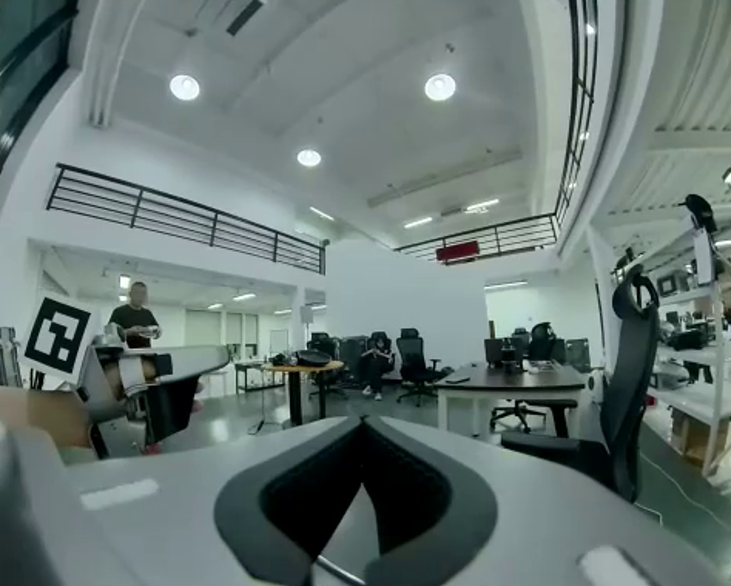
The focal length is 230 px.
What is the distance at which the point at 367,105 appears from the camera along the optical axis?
13.899 feet

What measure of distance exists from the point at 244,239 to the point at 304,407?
3.635m

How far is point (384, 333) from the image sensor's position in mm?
4645

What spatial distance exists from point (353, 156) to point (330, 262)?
290.1 cm

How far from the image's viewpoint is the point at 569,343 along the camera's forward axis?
446.6 centimetres

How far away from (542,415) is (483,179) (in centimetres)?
672.2

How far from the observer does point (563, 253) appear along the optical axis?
3841 millimetres

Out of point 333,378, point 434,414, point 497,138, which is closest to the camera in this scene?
point 434,414

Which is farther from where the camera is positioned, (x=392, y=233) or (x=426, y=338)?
(x=392, y=233)

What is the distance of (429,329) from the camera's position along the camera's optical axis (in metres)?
4.266

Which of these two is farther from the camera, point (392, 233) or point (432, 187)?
point (392, 233)

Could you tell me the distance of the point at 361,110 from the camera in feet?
14.264

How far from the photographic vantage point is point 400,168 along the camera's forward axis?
6.220m

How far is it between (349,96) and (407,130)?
62.47 inches

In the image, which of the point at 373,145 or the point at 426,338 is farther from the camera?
the point at 373,145

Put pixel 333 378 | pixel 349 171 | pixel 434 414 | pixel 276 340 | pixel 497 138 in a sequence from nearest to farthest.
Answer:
pixel 434 414 → pixel 333 378 → pixel 497 138 → pixel 349 171 → pixel 276 340

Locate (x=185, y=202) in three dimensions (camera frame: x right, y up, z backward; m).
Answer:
(-3.279, 1.689, -3.551)

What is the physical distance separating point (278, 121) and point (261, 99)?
25.22 inches

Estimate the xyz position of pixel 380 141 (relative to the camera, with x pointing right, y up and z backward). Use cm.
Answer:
(35.7, 374.5, -523.5)

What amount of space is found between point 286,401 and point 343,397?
3.075 ft

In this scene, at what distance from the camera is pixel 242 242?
4603 mm

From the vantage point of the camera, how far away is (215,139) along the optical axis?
4281 millimetres

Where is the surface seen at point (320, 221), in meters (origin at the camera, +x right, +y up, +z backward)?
(-1.594, 2.533, -8.010)
